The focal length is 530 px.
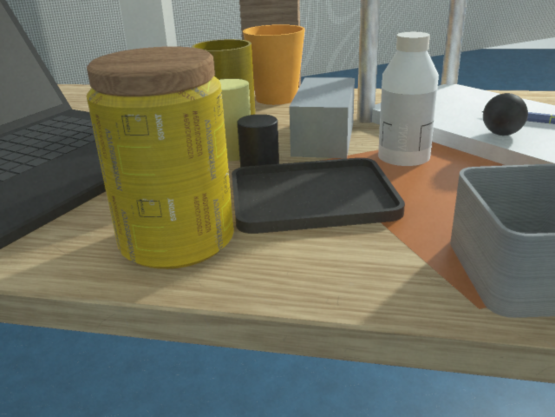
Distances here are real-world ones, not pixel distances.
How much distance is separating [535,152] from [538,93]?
0.275 metres

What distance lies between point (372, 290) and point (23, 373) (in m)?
1.303

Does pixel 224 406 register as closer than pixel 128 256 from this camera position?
No

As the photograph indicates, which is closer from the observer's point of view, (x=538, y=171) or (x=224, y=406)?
(x=538, y=171)

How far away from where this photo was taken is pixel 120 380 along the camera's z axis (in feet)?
4.403

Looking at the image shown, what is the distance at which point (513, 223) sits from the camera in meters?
0.403

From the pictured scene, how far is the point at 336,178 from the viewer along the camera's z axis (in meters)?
0.506

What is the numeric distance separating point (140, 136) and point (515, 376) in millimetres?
270

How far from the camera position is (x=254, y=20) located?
5.724ft

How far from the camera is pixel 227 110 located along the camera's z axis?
0.537 m

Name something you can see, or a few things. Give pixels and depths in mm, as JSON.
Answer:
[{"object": "bottle", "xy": [408, 102], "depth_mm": 504}, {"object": "cup", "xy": [276, 62], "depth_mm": 700}, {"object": "jar", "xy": [162, 154], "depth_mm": 339}, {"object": "tray", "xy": [313, 195], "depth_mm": 475}]

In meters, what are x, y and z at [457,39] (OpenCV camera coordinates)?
(0.237, -0.222, 0.702)

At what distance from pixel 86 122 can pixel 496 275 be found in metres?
0.520

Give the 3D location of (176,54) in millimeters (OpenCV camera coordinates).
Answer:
(-69, -105, 363)

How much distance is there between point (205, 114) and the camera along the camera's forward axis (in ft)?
1.136

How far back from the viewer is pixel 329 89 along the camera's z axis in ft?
1.946

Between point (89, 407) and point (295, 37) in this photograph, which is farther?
point (89, 407)

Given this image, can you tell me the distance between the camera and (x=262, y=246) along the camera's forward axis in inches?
16.11
